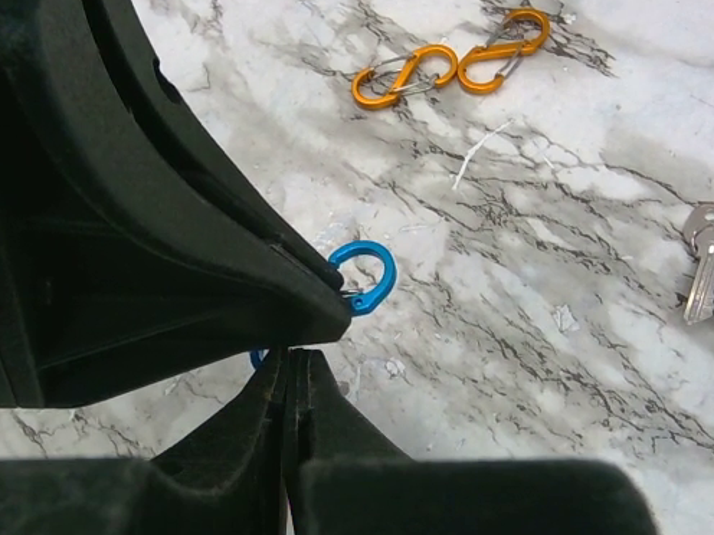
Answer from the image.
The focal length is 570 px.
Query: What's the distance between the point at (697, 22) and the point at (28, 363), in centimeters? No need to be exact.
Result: 30 cm
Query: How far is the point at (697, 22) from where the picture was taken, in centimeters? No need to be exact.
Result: 27 cm
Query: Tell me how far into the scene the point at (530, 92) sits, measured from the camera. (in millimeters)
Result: 264 mm
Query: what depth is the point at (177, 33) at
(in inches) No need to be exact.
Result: 12 in
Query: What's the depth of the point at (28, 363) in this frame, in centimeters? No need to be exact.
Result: 10 cm
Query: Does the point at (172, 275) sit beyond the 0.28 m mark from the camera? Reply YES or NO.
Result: NO
